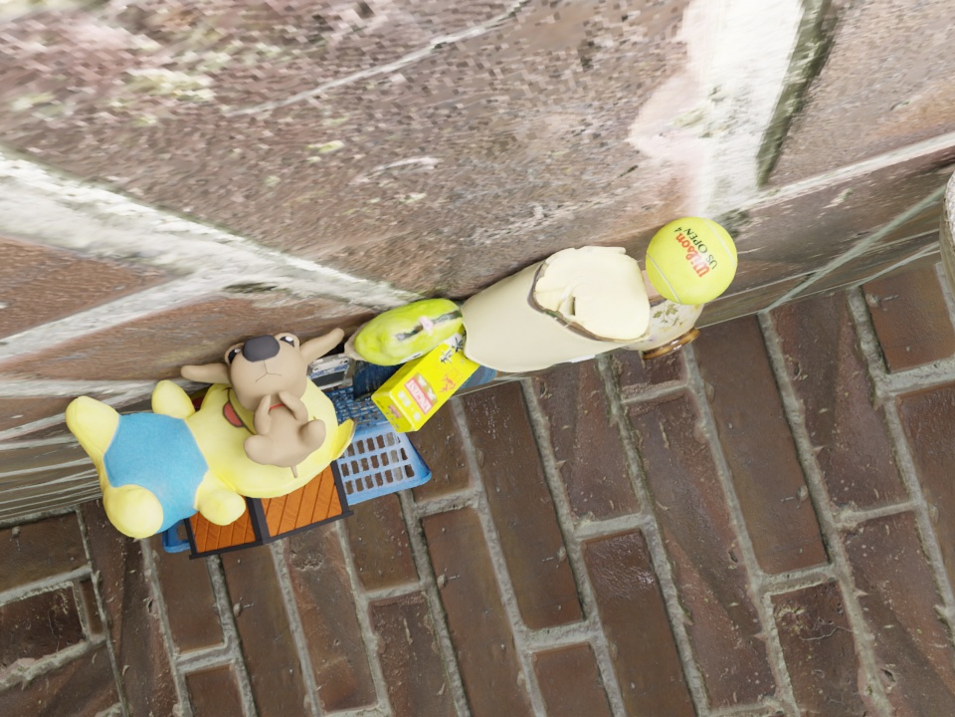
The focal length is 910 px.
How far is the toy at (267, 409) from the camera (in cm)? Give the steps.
Opposite edges: (181, 374), (343, 331)
Physical size ≈ 13.0 cm
Size in the image = √((343 − 181)² + (374 − 331)²) = 168 px
Distance = focal length × physical size / size in the image = 910 × 13.0 / 168 = 70.4 cm
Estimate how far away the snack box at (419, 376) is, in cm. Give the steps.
Opposite edges: (463, 338), (384, 417)
Physical size ≈ 9.4 cm
Size in the image = √((463 − 384)² + (417 − 338)²) = 112 px
Distance = focal length × physical size / size in the image = 910 × 9.4 / 112 = 76.4 cm
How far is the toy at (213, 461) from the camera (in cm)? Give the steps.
Opposite edges: (95, 466), (354, 426)
Physical size ≈ 22.4 cm
Size in the image = √((354 − 95)² + (466 − 426)²) = 262 px
Distance = focal length × physical size / size in the image = 910 × 22.4 / 262 = 77.8 cm
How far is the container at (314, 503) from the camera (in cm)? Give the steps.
Opposite edges: (164, 549), (413, 446)
Physical size ≈ 38.1 cm
Size in the image = √((413 − 164)² + (549 − 446)²) = 269 px
Distance = focal length × physical size / size in the image = 910 × 38.1 / 269 = 128.9 cm
